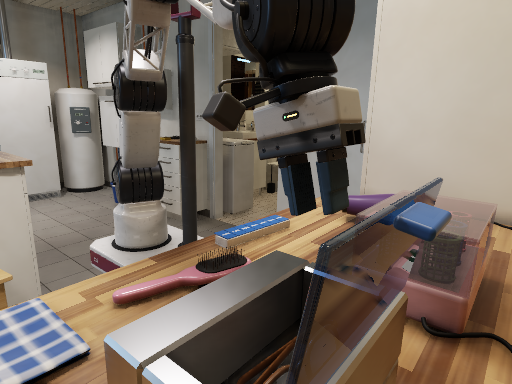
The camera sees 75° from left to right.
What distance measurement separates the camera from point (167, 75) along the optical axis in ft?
12.457

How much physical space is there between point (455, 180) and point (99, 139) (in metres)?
4.943

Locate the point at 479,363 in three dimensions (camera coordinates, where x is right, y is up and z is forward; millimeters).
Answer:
(253, -194, 379)

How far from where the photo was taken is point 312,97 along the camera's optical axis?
30.0cm

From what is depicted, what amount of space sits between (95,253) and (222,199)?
2637 mm

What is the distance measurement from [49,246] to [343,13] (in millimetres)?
3284

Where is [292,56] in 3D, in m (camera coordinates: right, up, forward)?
(0.034, 0.125, 0.309)

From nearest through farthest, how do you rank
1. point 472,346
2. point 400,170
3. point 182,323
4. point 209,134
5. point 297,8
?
point 182,323
point 297,8
point 472,346
point 400,170
point 209,134

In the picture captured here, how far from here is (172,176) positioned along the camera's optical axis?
3.515 metres

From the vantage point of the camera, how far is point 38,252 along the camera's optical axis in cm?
279.5

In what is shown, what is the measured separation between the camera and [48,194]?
4453mm

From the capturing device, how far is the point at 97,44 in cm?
415.3

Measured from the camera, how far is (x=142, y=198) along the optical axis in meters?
1.170

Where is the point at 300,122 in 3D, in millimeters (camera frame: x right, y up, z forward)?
(41, 65, 312)

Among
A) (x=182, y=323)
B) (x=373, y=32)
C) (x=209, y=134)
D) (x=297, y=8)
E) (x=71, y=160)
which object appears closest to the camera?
(x=182, y=323)

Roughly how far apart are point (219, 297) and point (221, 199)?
3.519 meters

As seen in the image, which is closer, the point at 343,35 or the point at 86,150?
the point at 343,35

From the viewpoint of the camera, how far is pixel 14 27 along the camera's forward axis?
4336 mm

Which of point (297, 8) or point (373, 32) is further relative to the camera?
point (373, 32)

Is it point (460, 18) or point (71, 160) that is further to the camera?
point (71, 160)

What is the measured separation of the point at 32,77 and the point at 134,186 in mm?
3989

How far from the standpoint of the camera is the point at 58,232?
3.256 meters

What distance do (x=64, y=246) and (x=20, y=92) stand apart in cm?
229.3
